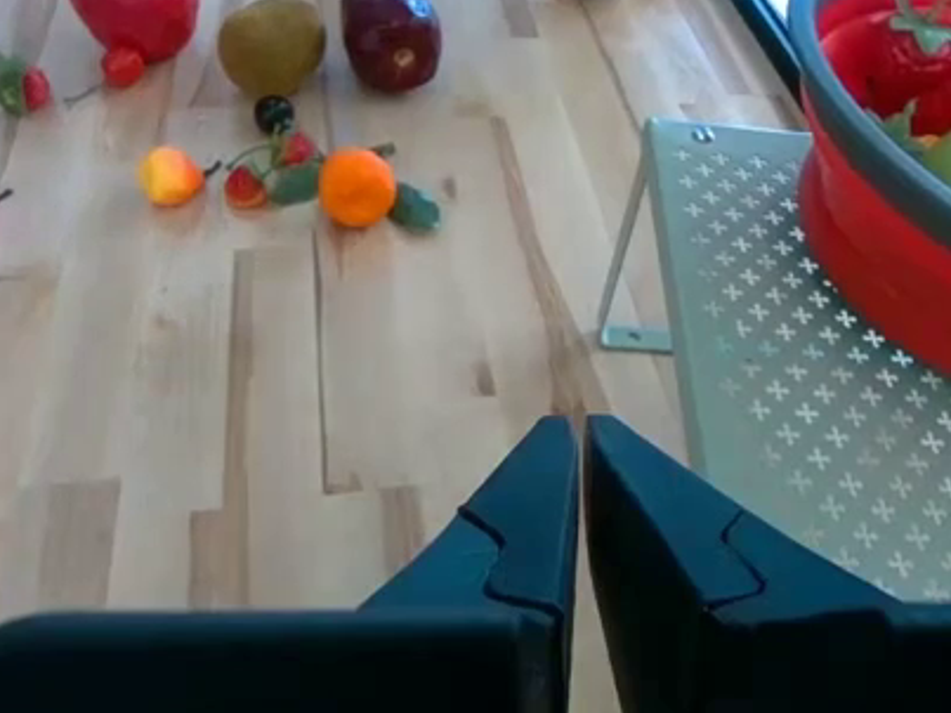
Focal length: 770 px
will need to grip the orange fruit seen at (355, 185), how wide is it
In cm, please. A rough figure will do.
Approximately 4 centimetres.
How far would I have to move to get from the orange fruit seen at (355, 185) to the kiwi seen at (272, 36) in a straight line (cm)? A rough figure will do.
Approximately 13 centimetres.
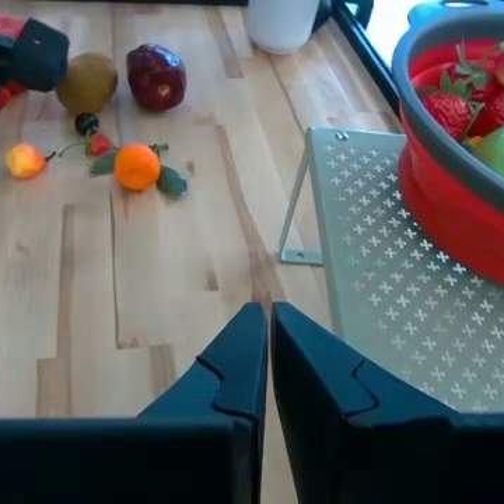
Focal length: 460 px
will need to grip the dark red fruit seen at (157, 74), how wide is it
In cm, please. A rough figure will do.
Approximately 6 centimetres.
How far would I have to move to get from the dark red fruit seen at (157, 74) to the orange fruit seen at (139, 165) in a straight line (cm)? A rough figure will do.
Approximately 13 centimetres.
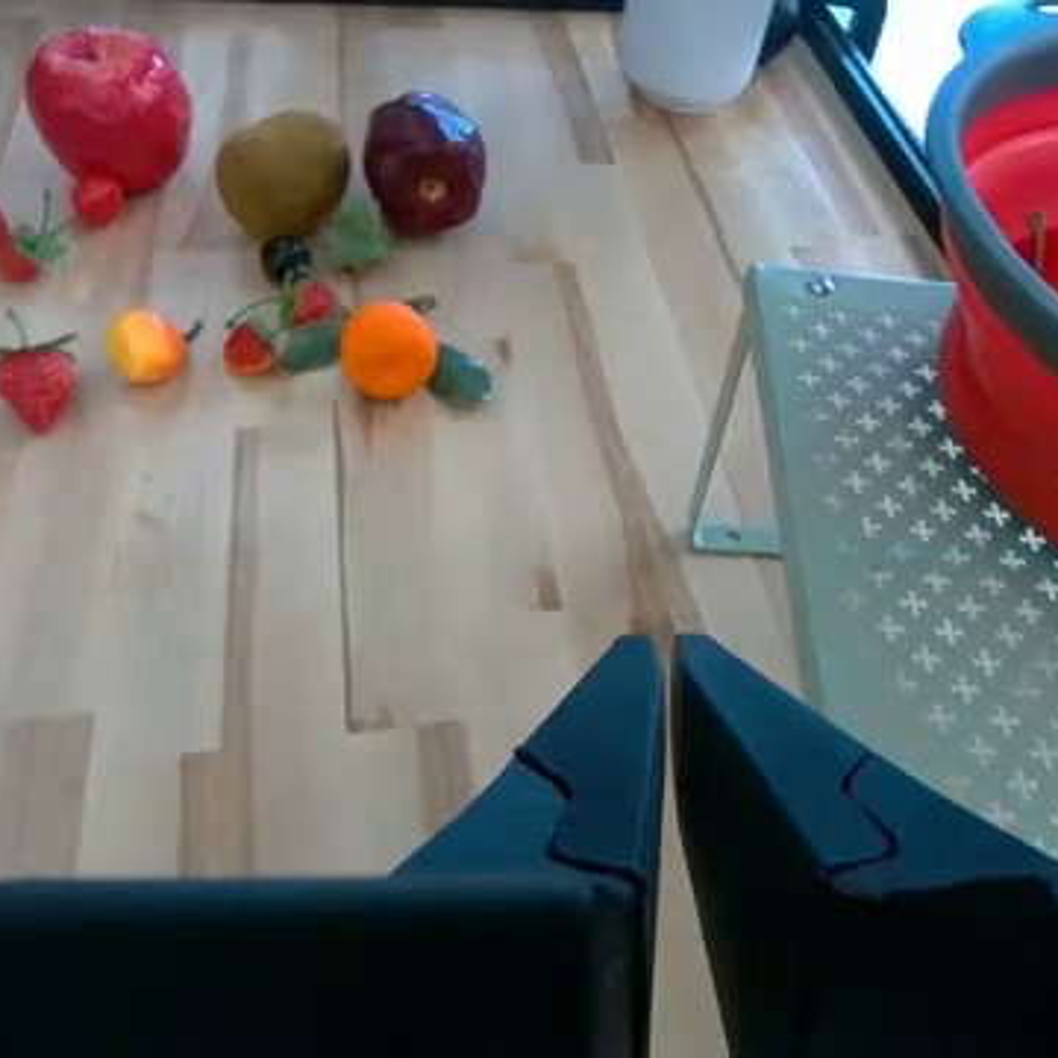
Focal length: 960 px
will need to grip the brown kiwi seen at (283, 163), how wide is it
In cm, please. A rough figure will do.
Approximately 7 centimetres.
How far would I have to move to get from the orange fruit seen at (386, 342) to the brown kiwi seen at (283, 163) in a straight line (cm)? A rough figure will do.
Approximately 13 centimetres.
